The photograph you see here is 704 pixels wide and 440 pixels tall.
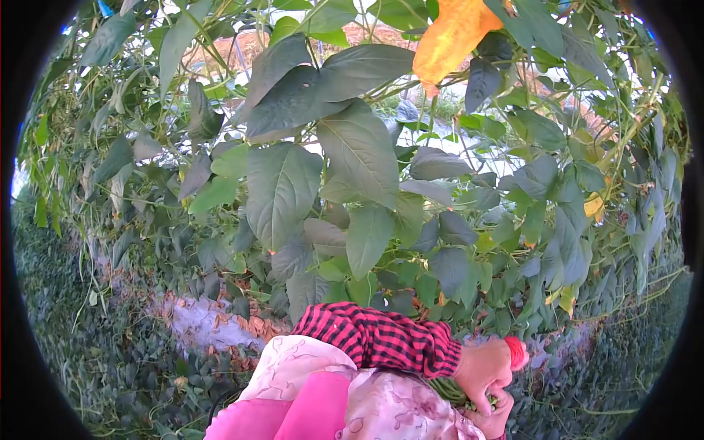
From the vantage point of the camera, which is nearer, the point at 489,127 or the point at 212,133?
the point at 212,133

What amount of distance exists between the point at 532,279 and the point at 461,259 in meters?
0.259

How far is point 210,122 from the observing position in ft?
0.948

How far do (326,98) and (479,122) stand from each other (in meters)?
0.382

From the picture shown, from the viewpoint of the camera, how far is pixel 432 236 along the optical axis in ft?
1.287

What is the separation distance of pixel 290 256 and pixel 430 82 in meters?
0.344

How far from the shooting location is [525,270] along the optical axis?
0.318 m

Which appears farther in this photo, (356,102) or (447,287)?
(447,287)

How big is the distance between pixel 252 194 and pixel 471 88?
0.808ft

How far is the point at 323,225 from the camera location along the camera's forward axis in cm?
35.7

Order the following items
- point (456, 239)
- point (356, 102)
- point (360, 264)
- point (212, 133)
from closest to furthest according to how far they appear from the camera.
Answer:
1. point (356, 102)
2. point (360, 264)
3. point (212, 133)
4. point (456, 239)

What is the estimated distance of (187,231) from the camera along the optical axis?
19.85 inches

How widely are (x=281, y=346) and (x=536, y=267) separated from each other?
448 mm

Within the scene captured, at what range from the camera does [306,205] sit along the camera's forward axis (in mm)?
189

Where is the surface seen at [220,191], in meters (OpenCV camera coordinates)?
(-0.186, -0.031, 0.269)

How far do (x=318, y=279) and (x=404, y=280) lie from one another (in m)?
0.367

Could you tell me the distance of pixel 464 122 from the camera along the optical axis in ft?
1.385

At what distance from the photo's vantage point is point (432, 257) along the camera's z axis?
1.251ft

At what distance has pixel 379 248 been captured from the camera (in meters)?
0.282

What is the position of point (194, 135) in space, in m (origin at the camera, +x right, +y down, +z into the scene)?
(-0.278, -0.136, 0.298)

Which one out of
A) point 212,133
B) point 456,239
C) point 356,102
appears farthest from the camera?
point 456,239

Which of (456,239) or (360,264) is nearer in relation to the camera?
(360,264)

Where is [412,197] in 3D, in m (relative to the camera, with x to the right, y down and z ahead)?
(0.079, -0.024, 0.310)
